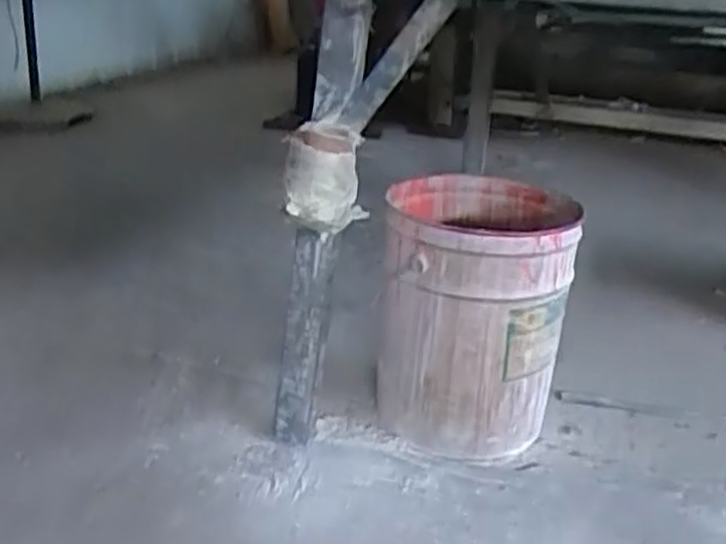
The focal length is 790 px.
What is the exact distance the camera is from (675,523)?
44.86 inches

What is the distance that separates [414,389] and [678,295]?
3.086 feet

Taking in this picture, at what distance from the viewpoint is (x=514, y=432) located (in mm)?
1229

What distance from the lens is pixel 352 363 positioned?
4.826 ft

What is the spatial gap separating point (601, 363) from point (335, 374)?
52.5 centimetres

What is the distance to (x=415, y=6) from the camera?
1.095 metres

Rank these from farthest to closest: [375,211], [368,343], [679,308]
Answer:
[679,308] → [368,343] → [375,211]

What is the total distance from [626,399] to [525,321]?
1.376ft

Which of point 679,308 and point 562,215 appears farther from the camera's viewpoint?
point 679,308

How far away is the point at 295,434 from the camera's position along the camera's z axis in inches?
48.93

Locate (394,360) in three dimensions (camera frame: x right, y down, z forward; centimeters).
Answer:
(5.3, 15.0, 133.9)

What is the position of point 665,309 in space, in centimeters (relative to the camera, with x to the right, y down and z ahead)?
(72.0, 8.9, 187.5)

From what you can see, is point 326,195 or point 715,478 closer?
point 326,195

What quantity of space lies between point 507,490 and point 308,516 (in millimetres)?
298

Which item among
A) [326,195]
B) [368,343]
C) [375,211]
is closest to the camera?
[326,195]

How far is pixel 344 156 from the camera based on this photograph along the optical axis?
1.034 m

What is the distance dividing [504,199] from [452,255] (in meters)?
0.288

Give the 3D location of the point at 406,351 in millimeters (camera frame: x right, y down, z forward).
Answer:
(71, 130, 1288)

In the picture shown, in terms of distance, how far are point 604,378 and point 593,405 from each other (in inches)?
4.15

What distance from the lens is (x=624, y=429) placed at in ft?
4.420

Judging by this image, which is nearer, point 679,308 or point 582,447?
point 582,447

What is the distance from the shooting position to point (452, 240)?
110.1 centimetres

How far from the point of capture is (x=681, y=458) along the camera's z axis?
1.297 meters
